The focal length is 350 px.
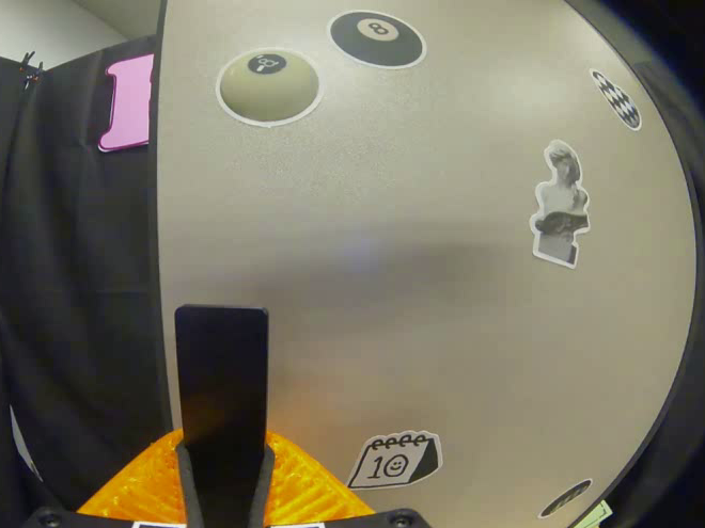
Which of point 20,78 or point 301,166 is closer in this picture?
point 301,166

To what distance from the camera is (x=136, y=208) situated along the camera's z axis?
0.744m

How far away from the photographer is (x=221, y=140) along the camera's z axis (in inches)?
6.20

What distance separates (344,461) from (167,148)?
215mm

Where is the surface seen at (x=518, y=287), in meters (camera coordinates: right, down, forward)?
(0.091, 0.011, 0.168)

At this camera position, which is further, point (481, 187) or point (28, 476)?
point (28, 476)

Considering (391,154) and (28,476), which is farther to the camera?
(28,476)

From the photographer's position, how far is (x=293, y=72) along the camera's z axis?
0.163 metres

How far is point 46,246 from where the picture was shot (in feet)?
2.165

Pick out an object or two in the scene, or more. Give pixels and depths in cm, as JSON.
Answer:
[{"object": "cabinet door", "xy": [395, 250], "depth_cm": 16.5}]

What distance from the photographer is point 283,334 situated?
6.15 inches

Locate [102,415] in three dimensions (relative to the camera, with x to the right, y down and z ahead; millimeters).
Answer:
(-689, 511, 701)

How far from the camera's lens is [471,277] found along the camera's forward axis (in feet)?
0.548

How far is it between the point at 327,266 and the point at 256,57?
0.141m

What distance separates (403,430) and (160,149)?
0.214 metres

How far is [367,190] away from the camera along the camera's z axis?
165 millimetres

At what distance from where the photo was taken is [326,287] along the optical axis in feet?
0.529

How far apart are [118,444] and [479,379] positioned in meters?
1.072
